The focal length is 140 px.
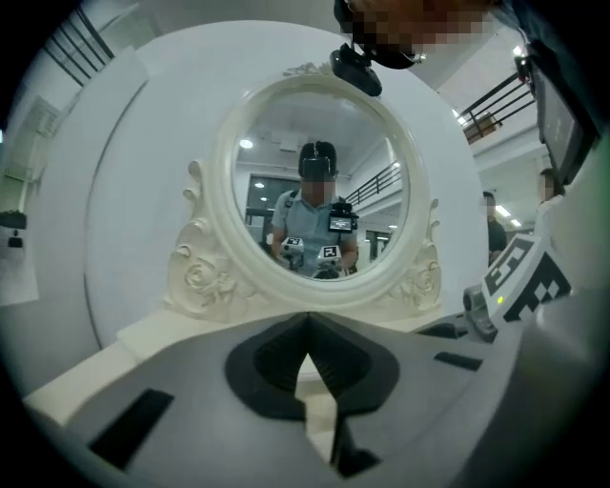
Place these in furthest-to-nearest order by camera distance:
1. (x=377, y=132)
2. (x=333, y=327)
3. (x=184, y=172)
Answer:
(x=377, y=132) → (x=184, y=172) → (x=333, y=327)

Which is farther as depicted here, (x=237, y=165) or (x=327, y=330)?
(x=237, y=165)

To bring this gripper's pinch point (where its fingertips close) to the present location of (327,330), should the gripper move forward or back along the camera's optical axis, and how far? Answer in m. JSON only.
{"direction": "back", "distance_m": 0.027}

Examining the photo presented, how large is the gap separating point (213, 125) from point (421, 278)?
611 millimetres

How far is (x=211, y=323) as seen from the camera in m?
0.201

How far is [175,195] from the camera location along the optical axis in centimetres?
23.8

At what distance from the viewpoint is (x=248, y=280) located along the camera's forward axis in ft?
0.797

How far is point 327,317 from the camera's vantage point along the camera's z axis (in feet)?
0.317

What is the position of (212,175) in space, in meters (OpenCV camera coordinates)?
(-0.183, -0.129, 0.235)

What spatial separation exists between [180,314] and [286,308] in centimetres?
19.8

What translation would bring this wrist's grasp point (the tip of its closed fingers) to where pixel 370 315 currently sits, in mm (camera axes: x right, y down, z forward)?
(129, 104, 164)

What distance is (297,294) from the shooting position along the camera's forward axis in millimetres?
246

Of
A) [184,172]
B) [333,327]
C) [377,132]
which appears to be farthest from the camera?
[377,132]

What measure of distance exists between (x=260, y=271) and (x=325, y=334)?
18.3 cm

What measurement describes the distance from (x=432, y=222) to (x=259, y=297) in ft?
1.373

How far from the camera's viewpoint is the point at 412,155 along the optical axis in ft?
0.975

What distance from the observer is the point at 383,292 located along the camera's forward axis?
0.904 ft

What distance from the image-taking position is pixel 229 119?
0.249 m

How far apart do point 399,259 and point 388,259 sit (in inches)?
1.08

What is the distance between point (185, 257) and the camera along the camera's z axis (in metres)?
0.220

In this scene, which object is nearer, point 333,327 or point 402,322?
point 333,327

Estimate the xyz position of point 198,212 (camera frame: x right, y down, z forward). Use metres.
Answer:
(-0.204, -0.058, 0.233)

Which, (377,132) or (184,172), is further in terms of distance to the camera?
(377,132)

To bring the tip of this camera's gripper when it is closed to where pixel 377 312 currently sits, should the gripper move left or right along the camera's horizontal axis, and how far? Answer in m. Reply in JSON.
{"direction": "right", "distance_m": 0.146}

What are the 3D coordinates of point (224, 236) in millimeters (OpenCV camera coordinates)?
(-146, -10, 237)

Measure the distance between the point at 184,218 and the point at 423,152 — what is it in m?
0.589

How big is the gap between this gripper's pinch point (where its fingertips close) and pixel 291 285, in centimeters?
14.2
